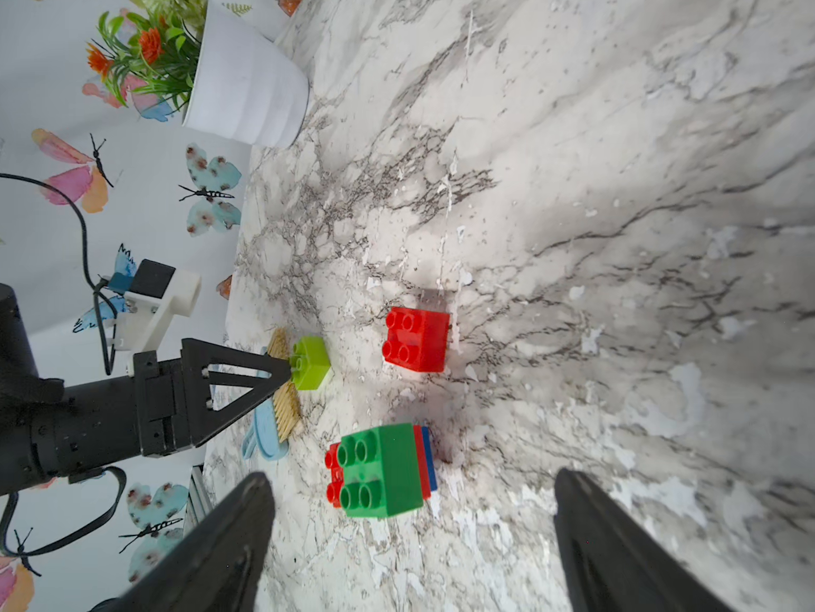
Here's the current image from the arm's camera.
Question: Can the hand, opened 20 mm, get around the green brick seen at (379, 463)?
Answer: no

